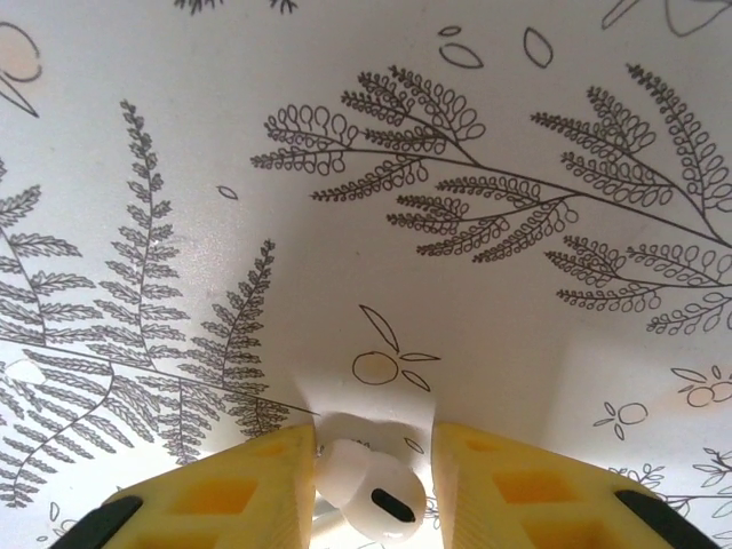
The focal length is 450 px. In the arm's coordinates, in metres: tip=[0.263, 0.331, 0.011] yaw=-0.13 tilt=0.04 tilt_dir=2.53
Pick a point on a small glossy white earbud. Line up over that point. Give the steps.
Small glossy white earbud: at (366, 490)
Spot straight below the gripper: (375, 444)
Gap right in the picture: about -0.002 m
Gap up in the picture: about -0.003 m
Picture right, in the arm's axes = (cos(yaw), sin(yaw)) = (cos(-0.13), sin(-0.13)) = (0.992, -0.130)
Picture up, in the arm's axes = (-sin(yaw), cos(yaw)) = (0.130, 0.992)
Move = gap right * picture right + gap up * picture up = -0.002 * (0.992, -0.130) + (-0.003) * (0.130, 0.992) = (-0.002, -0.003) m
Goal = tip + move = (0.263, 0.331) + (-0.002, -0.003) = (0.261, 0.328) m
Length of the move = sqrt((-0.002)^2 + (-0.003)^2) = 0.004 m
Lined up before the move (within 0.02 m)? 0.004 < 0.02, so yes
